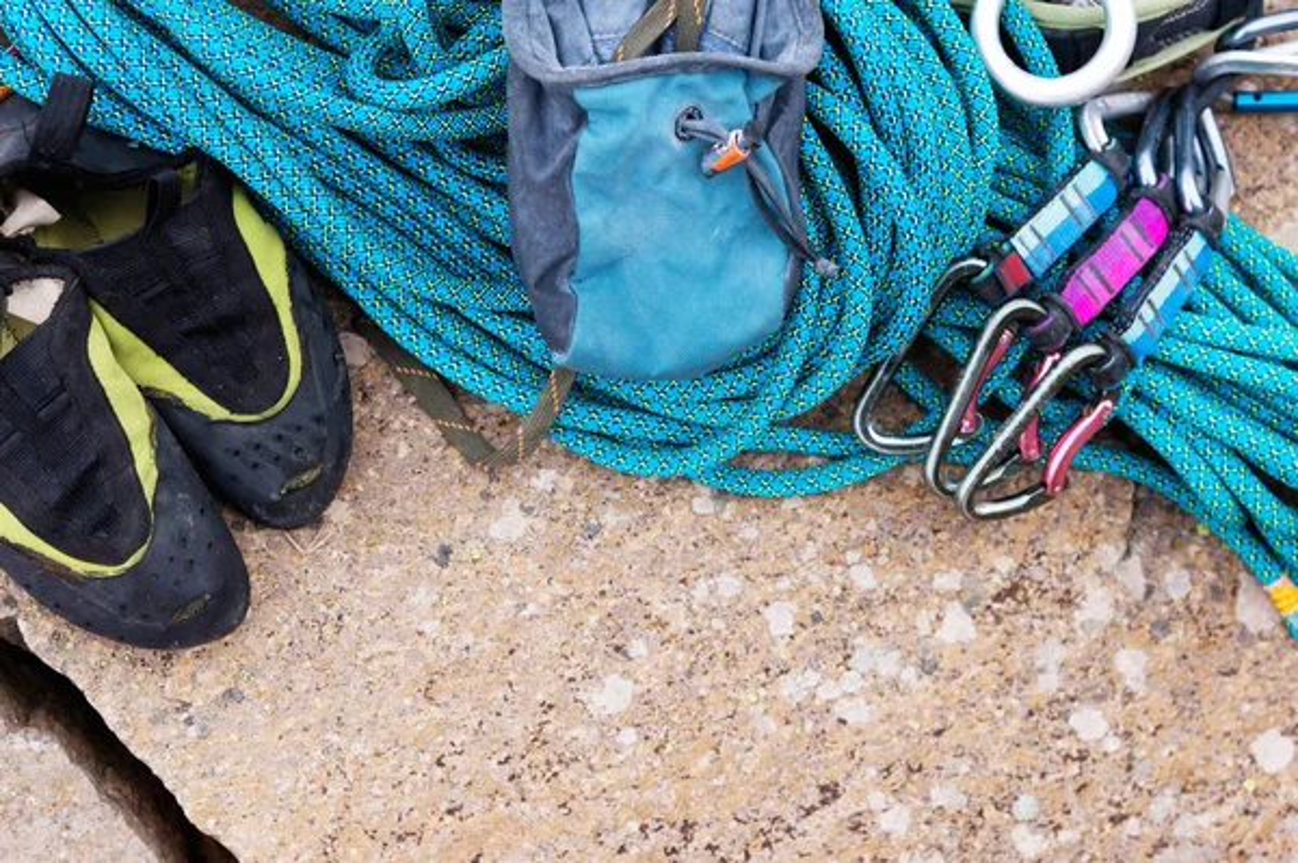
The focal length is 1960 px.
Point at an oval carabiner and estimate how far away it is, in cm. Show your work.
Position in the image: (970, 394)
Edges: (935, 492), (1015, 299)
Size in the image = √((1015 - 935)² + (492 - 299)²) = 209 px
Real size ≈ 9.4 cm
Depth = focal length × real size / size in the image = 1960 × 9.4 / 209 = 88.2 cm
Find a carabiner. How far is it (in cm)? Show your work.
Position in the image: (892, 368)
Edges: (877, 450), (965, 258)
Size in the image = √((965 - 877)² + (450 - 258)²) = 211 px
Real size ≈ 9.8 cm
Depth = focal length × real size / size in the image = 1960 × 9.8 / 211 = 91.0 cm
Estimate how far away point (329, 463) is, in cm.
89.5
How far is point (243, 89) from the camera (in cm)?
86.1
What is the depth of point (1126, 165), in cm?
90.0
